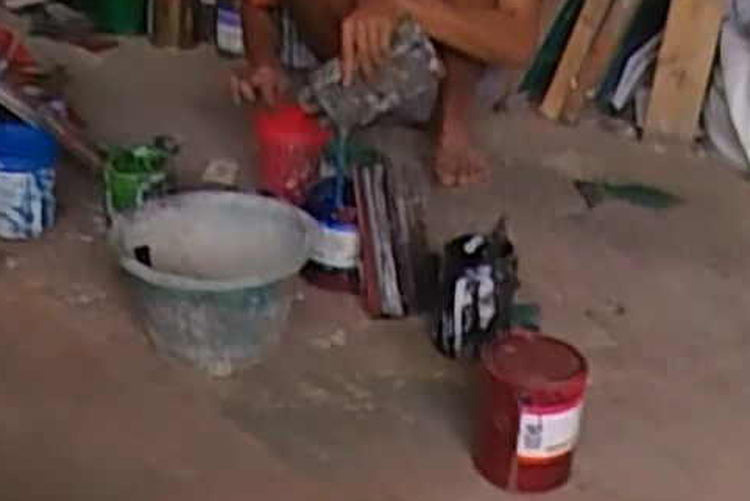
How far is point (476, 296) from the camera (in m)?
1.415
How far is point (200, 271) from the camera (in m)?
1.306
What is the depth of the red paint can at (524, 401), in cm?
124.7
